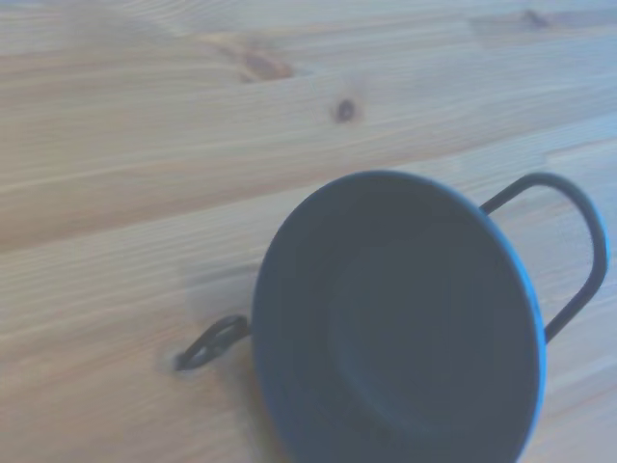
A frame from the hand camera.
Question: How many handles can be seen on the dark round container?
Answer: Two handles can be seen on it.

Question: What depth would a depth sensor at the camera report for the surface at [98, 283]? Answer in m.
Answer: 0.285 m.

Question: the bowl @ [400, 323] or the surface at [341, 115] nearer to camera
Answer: The bowl @ [400, 323], by the look of it.

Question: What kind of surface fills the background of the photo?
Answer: It is a light wooden surface with visible grain and knots.

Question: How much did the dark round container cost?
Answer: The photo can't show what it cost, so I can't tell.

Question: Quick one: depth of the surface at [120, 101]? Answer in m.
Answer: 0.338 m from the camera.

